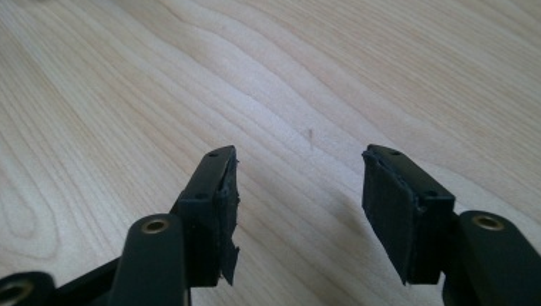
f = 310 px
Prompt: closer to camera: pixel 41,106 or pixel 121,195? Reply in plain English.
Response: Pixel 121,195, I think.

Prompt: depth from camera for pixel 489,41
A rough figure will do. Reply in plain English.
Response: It's roughly 6 inches from the lens.

Prompt: Find the distance between pixel 333,241 and the camera. A rough figure will do. Reply in plain English.
Response: Close to 5 inches.

Prompt: Give me the direct distance from pixel 489,41 to pixel 121,195. A rough figure will do. Reply in plain English.
Response: My estimate is 7 inches.

Prompt: How far away does pixel 383,199 sit from the point where this was shot? A rough figure will do. Reply in plain English.
Response: 3 inches from the camera.

Prompt: Please tell me the depth of pixel 382,76 as seen from the camera. A rough figure will do. Reply in plain English.
Response: Looks like 6 inches.

Prompt: Tell me how far into the scene pixel 484,107 sits, measured from the camera. A rough figure will do. Reply in plain English.
Response: About 5 inches.

